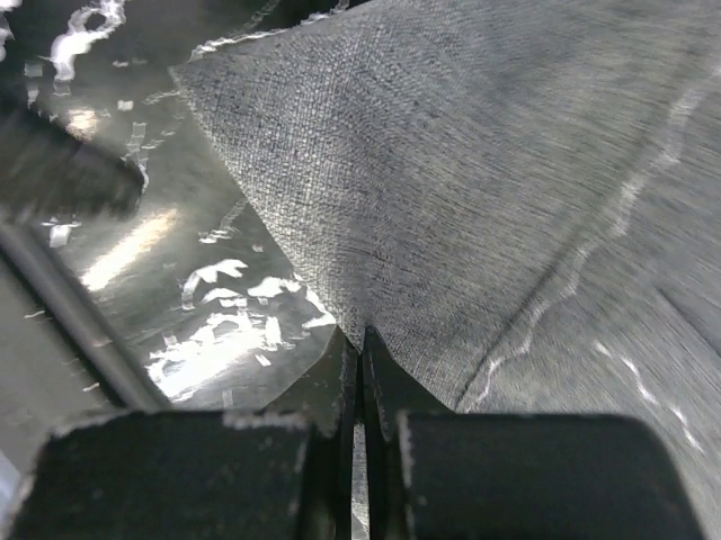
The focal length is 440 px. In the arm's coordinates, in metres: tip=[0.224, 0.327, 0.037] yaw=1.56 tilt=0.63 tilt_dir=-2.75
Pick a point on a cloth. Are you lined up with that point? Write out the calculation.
Cloth: at (484, 177)
Spot straight below the gripper: (377, 307)
Gap right in the image ≈ 0.037 m
Gap up in the image ≈ 0.050 m
Image right, in the arm's axes = (cos(yaw), sin(yaw)) = (cos(1.56), sin(1.56)) = (0.011, 1.000)
Image up, in the arm's axes = (-sin(yaw), cos(yaw)) = (-1.000, 0.011)
Move = gap right * image right + gap up * image up = 0.037 * (0.011, 1.000) + 0.050 * (-1.000, 0.011) = (-0.050, 0.038) m
Target = tip + move = (0.224, 0.327) + (-0.050, 0.038) = (0.174, 0.365) m
Length of the move = sqrt((-0.050)^2 + 0.038^2) = 0.063 m
Lined up (within 0.02 m)? 0.063 >= 0.02, so no
